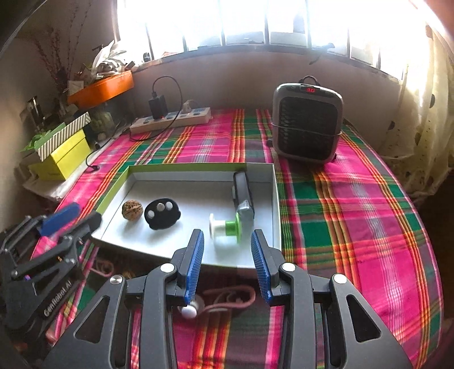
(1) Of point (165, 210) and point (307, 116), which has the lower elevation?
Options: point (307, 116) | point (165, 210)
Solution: point (165, 210)
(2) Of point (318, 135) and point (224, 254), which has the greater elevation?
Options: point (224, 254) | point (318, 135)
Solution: point (318, 135)
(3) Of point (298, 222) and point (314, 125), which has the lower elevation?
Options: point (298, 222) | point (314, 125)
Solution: point (298, 222)
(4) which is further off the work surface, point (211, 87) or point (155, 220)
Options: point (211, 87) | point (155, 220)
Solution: point (211, 87)
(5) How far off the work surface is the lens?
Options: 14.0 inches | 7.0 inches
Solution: 7.0 inches
